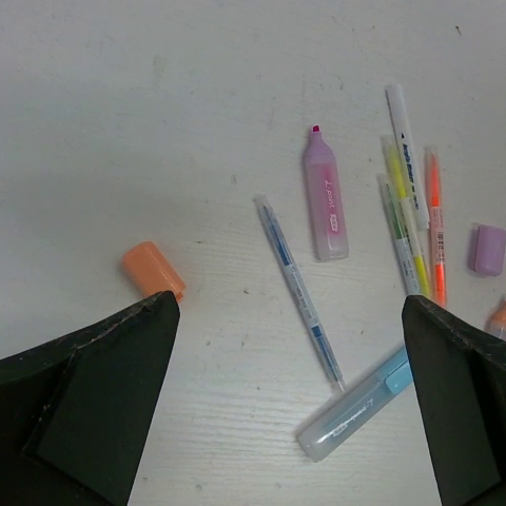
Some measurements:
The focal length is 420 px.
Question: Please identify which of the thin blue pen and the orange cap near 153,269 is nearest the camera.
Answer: the orange cap

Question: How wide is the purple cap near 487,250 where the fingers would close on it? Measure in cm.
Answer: 2.7 centimeters

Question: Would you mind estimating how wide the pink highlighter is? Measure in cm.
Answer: 2.5 centimeters

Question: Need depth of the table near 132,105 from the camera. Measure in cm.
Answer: 28.2 centimeters

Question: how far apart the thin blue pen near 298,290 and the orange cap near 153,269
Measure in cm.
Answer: 10.2 centimeters

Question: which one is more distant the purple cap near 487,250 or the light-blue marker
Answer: the purple cap

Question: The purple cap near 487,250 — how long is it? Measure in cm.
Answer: 4.3 centimeters

